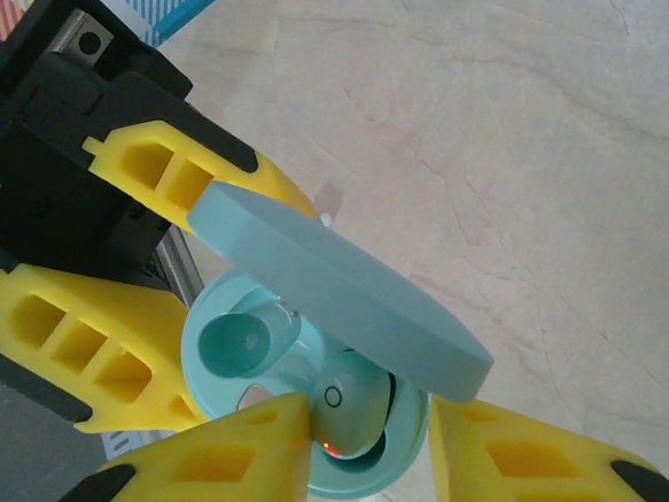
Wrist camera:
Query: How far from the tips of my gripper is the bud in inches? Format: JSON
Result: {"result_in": 0.3}
